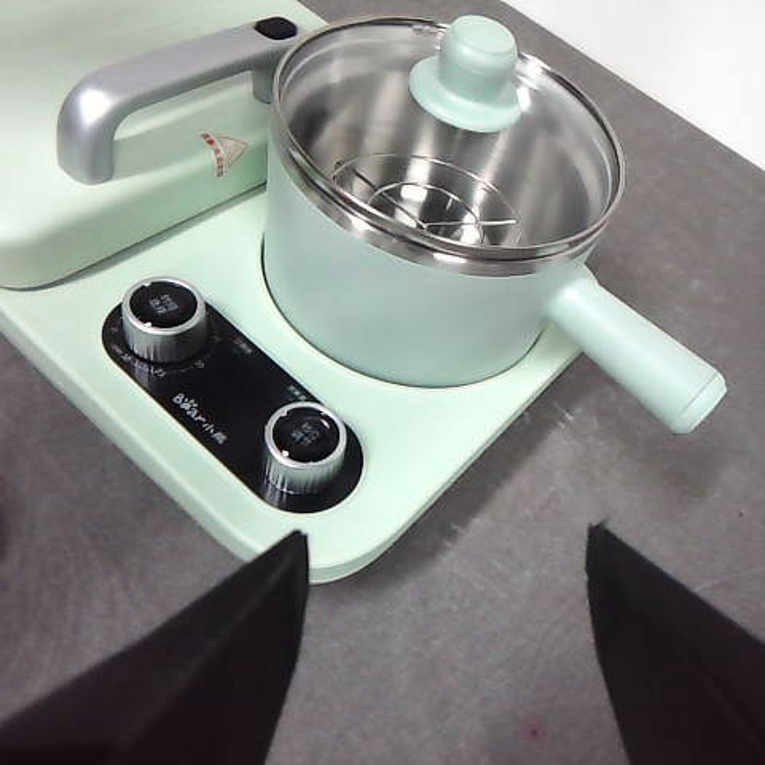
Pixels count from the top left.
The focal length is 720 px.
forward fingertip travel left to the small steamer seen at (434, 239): 16.6 cm.
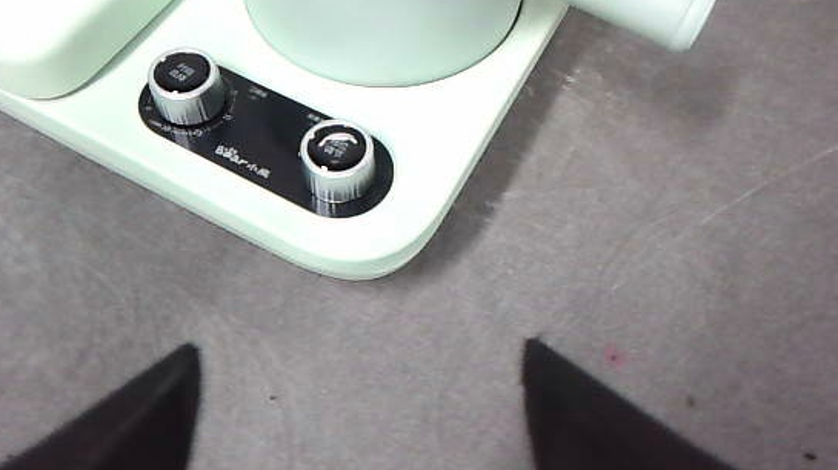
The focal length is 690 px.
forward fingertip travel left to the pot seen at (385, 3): 20.8 cm.
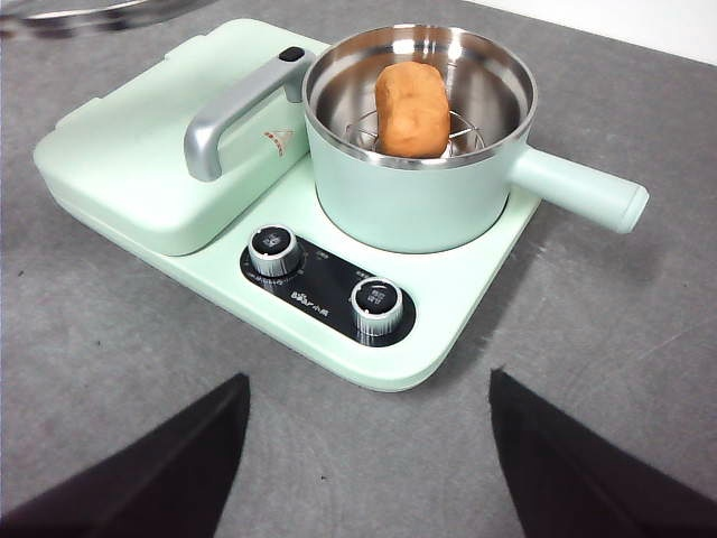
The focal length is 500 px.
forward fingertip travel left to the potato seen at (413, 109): 24.5 cm.
